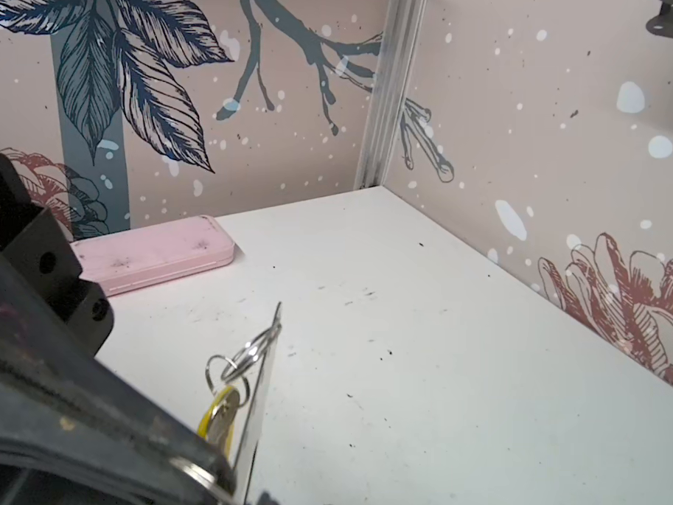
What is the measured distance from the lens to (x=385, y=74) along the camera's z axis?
2.865 ft

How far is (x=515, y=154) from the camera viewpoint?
754 mm

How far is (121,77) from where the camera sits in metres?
0.624

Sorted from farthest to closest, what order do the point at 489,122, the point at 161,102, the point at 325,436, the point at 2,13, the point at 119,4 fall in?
1. the point at 489,122
2. the point at 161,102
3. the point at 119,4
4. the point at 2,13
5. the point at 325,436

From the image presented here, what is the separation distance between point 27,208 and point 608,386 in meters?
0.607

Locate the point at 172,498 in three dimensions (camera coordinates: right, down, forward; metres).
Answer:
(-0.030, 0.041, 0.087)

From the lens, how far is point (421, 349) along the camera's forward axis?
58.4cm

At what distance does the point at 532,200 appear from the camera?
747mm

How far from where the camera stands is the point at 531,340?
0.632 metres

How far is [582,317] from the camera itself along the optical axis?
0.718 meters

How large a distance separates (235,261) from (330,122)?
33.4 centimetres

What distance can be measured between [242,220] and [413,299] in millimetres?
269

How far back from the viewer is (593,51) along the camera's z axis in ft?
2.146

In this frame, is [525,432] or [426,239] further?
[426,239]

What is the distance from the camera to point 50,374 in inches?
3.54

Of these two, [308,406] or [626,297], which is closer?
[308,406]

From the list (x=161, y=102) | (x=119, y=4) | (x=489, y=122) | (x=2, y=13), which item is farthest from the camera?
(x=489, y=122)

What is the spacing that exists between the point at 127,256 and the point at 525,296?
0.514 meters

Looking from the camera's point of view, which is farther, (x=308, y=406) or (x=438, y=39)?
(x=438, y=39)

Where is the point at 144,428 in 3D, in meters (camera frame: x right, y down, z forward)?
(-0.036, 0.031, 0.090)

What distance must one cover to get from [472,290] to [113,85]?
0.541 m

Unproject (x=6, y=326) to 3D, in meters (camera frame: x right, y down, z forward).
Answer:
(-0.068, 0.014, 0.093)
